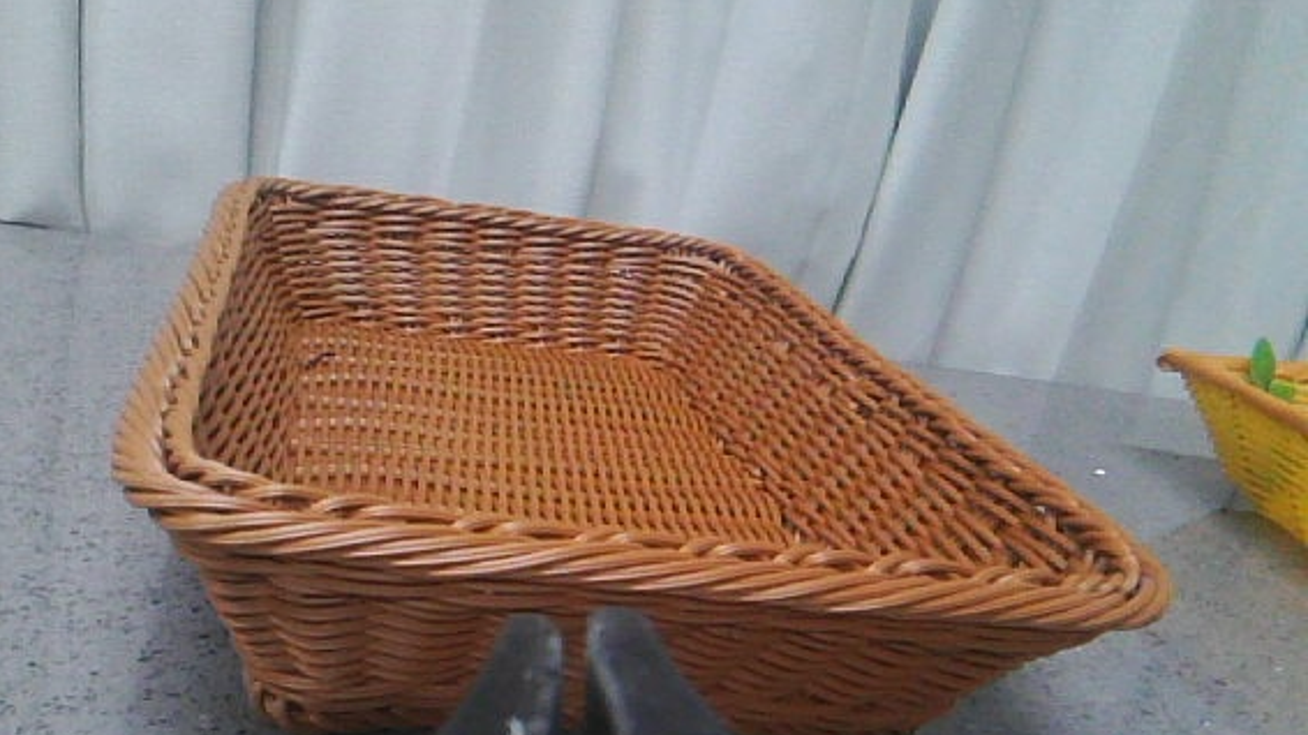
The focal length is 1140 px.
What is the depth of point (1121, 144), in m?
0.69
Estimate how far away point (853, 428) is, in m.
0.39
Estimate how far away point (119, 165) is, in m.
0.58
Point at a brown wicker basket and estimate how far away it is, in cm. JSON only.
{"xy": [592, 588], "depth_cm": 22.4}
